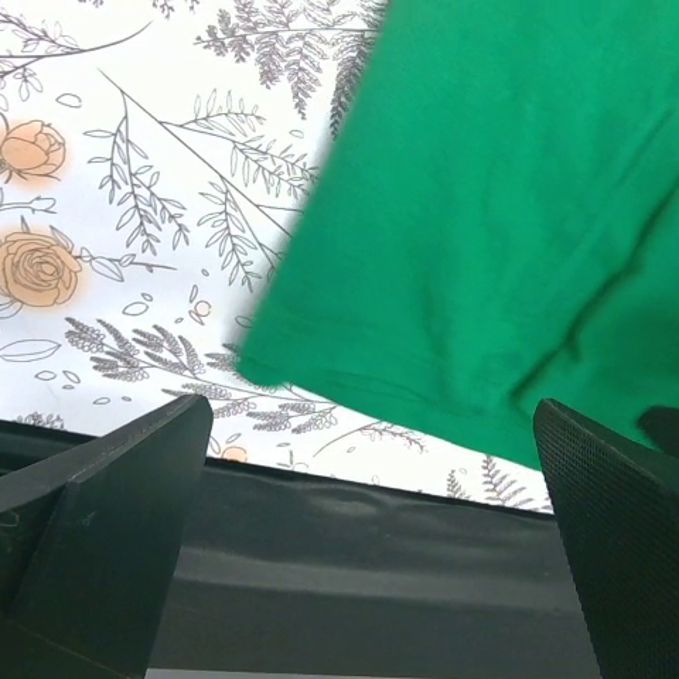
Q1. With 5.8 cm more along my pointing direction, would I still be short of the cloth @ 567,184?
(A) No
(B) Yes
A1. B

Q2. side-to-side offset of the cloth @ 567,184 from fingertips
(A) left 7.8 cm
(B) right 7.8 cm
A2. B

